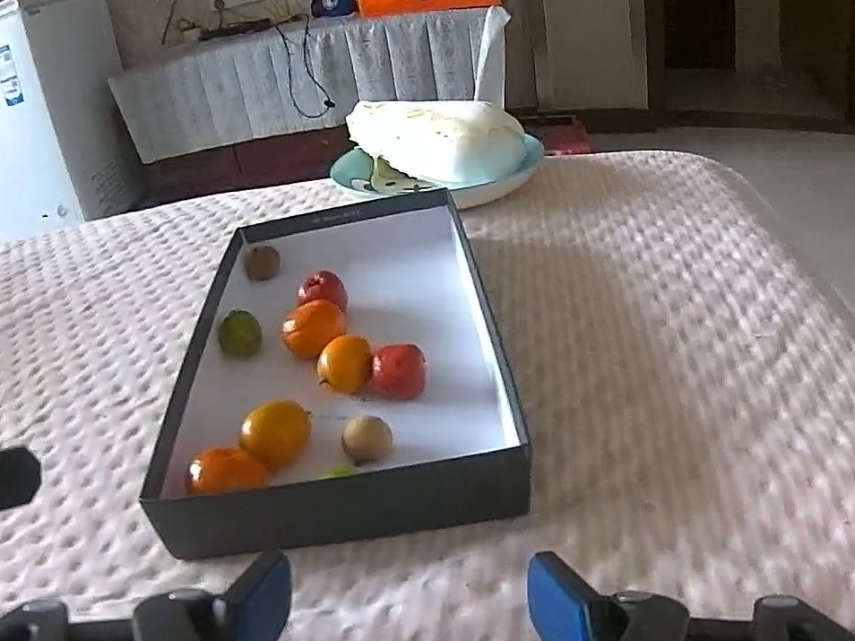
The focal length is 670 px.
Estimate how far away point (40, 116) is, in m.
1.620
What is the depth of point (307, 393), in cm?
38.9
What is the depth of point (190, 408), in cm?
35.4
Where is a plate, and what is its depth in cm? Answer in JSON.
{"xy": [480, 194], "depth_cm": 54.7}
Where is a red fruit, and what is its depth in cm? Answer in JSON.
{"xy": [396, 376], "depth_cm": 35.4}
